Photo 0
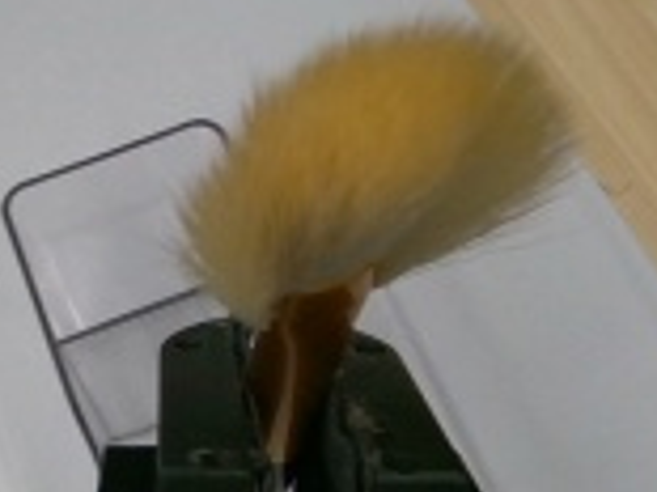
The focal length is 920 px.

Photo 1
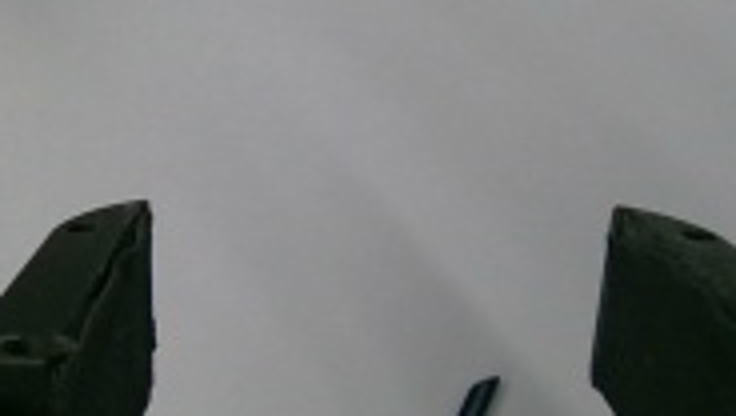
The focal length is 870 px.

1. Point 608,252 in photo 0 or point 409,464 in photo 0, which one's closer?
Point 409,464 in photo 0.
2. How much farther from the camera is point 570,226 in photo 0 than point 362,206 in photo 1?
0.142 m.
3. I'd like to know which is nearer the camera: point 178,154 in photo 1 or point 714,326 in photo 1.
Point 714,326 in photo 1.
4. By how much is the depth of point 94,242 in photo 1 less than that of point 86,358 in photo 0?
0.135 m.
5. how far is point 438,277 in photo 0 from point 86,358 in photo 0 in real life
0.159 m.
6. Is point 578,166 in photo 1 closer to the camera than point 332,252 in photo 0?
No.
